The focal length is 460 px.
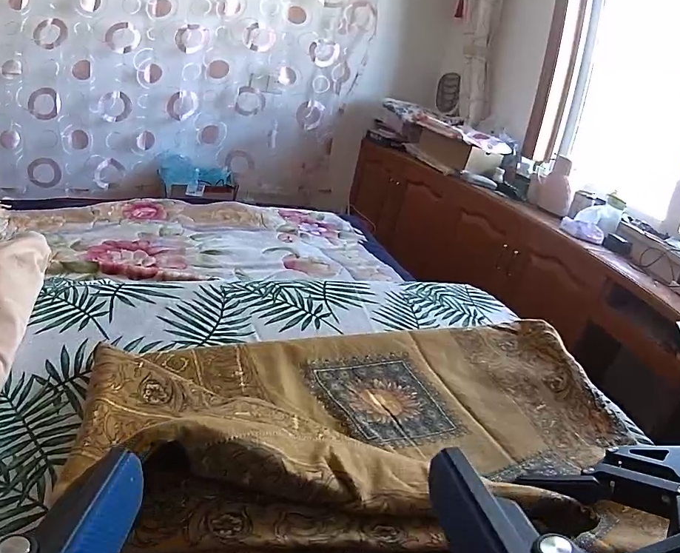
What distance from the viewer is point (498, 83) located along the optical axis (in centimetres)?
204.6

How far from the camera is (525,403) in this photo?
1.149 ft

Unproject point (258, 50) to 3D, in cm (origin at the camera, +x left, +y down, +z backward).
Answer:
(33.5, -103.8, -187.7)

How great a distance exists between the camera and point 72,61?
1505 mm

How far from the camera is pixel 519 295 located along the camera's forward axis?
59.91 inches

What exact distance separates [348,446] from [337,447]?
11 millimetres

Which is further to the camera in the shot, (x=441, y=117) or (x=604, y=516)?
(x=441, y=117)

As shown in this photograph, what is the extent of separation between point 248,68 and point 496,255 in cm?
132.4

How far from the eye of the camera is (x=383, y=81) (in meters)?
2.230

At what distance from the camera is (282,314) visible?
15.80 inches

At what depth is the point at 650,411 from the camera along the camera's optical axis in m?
1.200

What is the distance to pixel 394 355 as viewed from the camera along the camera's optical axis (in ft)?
1.212

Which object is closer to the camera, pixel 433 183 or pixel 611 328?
pixel 611 328

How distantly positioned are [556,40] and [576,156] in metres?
0.548

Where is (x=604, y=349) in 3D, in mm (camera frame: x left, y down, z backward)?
(-883, 205, -1315)

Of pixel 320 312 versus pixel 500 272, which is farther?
pixel 500 272

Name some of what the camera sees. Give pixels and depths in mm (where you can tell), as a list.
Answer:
- leaf-print bedspread (221,309): 383 mm
- gold patterned cloth (370,435)
- floral quilt (177,243): 1157 mm
- cluttered wooden cabinet (487,235): 1659 mm

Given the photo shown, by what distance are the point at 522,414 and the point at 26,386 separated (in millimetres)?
367
